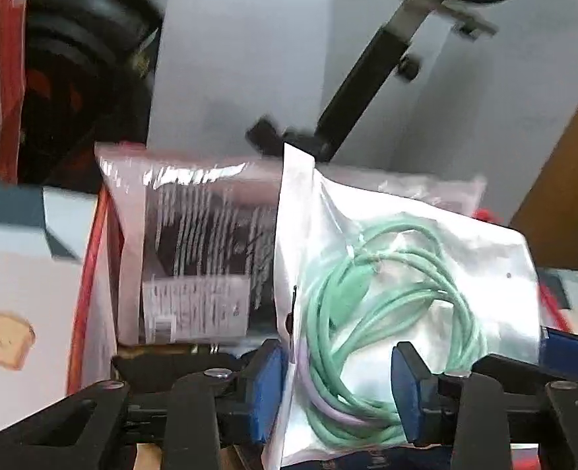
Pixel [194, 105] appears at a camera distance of 77.9 cm.
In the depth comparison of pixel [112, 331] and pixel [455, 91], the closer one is pixel [112, 331].
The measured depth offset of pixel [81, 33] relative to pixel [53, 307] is 38.0 cm.
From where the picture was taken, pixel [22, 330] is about 29.7 cm away.
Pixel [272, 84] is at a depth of 83.0 cm.
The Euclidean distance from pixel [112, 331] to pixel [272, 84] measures 64.6 cm.
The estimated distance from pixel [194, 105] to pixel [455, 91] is 55.4 cm.
